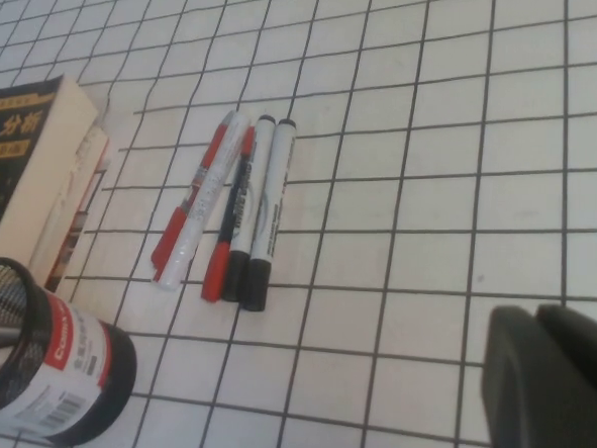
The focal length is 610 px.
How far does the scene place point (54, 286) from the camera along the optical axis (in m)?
0.469

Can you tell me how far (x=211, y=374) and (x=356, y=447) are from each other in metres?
0.104

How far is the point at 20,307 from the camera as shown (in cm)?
37.8

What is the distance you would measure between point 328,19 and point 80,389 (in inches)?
13.32

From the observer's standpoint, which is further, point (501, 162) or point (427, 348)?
point (501, 162)

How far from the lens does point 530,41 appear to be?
412 mm

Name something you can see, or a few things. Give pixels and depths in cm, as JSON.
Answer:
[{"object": "checked tabletop", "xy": [426, 216], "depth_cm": 37.5}]

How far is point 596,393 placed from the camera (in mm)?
64

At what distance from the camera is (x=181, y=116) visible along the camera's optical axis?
51.5 cm

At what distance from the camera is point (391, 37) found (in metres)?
0.465

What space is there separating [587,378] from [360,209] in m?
0.326

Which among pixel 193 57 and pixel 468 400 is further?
pixel 193 57

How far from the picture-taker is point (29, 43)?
681 mm

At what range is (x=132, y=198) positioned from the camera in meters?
0.486

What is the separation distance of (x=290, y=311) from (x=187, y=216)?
11.2 cm

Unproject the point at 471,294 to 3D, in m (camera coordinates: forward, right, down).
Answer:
(0.339, 0.096, 0.039)

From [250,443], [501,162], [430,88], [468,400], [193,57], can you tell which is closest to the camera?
[468,400]

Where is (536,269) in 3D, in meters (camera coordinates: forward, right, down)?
(0.332, 0.129, 0.025)
